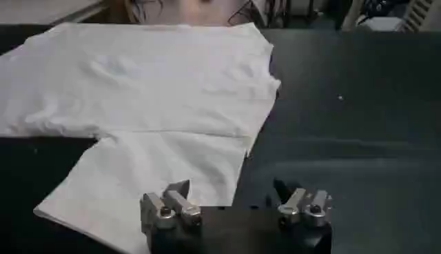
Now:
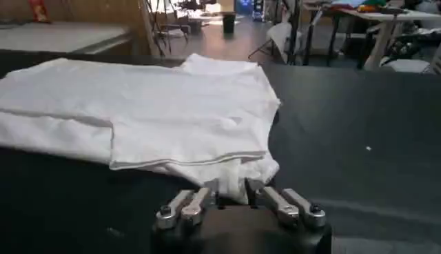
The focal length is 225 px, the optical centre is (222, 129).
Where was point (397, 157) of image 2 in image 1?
[362, 103]
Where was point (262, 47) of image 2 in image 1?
[242, 10]
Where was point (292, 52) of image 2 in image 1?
[273, 14]
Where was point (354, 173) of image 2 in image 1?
[329, 117]
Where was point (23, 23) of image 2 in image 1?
out of view
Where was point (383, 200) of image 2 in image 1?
[349, 134]
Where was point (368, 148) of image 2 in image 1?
[340, 97]
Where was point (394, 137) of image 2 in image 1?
[361, 88]
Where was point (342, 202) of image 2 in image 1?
[320, 138]
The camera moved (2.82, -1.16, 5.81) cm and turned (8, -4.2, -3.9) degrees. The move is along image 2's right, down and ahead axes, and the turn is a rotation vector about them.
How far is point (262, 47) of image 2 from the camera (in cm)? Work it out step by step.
In image 1: (242, 10)
Lens distortion: small
With the camera's turn undone = (242, 10) rotated by (-8, 4.2, 3.9) degrees = (264, 49)
Shift in x = 264 - 262 = 2 px, too small to triangulate
Depth ≈ 378.6 cm
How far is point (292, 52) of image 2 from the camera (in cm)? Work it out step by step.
In image 1: (273, 14)
Lens distortion: small
With the camera's turn undone = (273, 14) rotated by (-8, 4.2, 3.9) degrees = (294, 53)
Shift in x = 294 - 292 = 2 px, too small to triangulate
Depth ≈ 220.3 cm
